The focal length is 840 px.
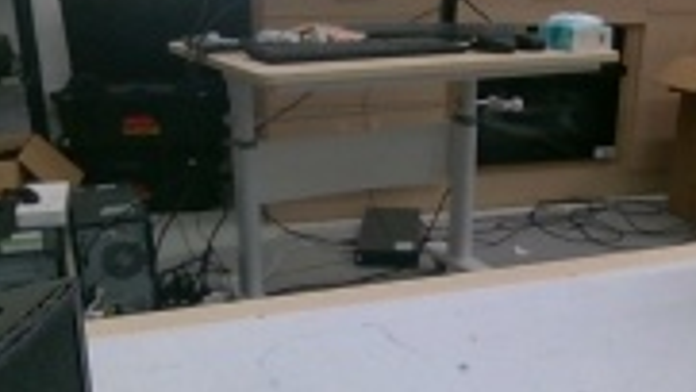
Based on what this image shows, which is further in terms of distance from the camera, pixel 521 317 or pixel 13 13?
pixel 13 13

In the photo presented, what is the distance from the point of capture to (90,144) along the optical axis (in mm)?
2876

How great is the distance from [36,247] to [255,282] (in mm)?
617

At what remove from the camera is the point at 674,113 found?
2994mm

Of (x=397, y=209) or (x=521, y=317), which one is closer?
(x=521, y=317)

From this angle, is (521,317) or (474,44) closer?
(521,317)

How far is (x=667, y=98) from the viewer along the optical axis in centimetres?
297.3

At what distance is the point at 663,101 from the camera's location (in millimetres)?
2978

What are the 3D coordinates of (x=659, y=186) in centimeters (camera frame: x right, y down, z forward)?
(115.2, -3.2, 306.1)

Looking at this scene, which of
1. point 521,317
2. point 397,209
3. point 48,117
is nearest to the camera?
point 521,317

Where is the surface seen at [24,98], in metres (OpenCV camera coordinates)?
(-1.103, -0.328, 2.944)

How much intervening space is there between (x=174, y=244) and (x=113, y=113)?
51.9cm

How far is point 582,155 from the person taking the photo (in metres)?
3.040

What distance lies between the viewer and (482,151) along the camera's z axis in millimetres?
2974

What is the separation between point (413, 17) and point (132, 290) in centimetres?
140.2

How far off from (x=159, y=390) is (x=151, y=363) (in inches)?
1.13

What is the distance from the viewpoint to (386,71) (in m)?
1.517

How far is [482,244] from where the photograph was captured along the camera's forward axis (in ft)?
8.565

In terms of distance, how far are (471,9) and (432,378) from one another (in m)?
2.502

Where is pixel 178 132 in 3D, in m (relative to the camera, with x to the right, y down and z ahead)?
(-0.562, -0.205, 2.852)

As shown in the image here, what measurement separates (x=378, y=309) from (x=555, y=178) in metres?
2.630

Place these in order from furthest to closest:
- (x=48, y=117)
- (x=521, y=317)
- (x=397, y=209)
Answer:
(x=48, y=117) > (x=397, y=209) > (x=521, y=317)

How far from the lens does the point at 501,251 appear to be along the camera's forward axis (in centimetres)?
252.7
